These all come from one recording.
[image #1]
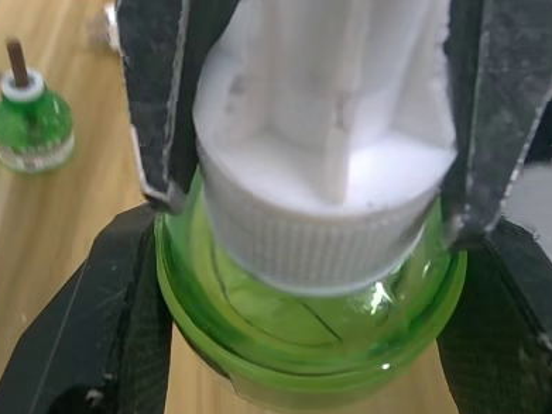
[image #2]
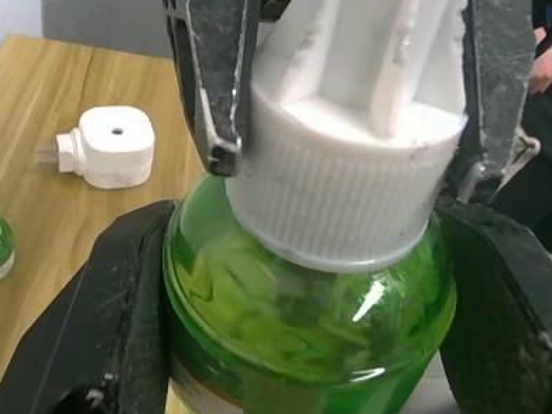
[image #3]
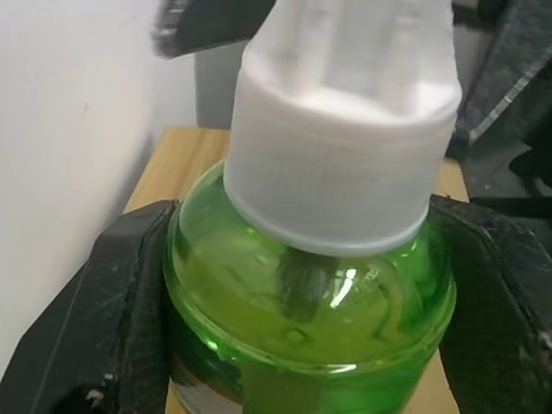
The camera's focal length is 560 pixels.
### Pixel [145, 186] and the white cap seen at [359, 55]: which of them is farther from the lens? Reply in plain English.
Seen from the camera, of pixel [145, 186] and the white cap seen at [359, 55] the further one is pixel [145, 186].

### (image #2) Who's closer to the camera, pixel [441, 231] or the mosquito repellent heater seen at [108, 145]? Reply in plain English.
Checking pixel [441, 231] against the mosquito repellent heater seen at [108, 145], the one with less depth is pixel [441, 231].

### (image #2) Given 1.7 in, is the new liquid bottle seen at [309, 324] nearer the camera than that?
No.

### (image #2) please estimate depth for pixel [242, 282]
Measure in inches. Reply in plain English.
The z-distance from the camera to pixel [242, 282] is 2.7 in.

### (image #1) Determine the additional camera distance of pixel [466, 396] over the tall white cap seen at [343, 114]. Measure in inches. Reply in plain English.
Relative to the tall white cap seen at [343, 114], pixel [466, 396] is further back by 0.9 in.

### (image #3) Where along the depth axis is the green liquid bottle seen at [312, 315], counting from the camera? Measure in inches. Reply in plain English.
The distance between the camera and the green liquid bottle seen at [312, 315] comes out to 2.7 in.

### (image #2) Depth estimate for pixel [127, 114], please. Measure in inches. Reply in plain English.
Pixel [127, 114] lies at roughly 16.4 in from the camera.

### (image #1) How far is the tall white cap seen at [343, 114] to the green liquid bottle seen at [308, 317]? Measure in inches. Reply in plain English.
A straight line from the tall white cap seen at [343, 114] to the green liquid bottle seen at [308, 317] would be 1.0 in long.

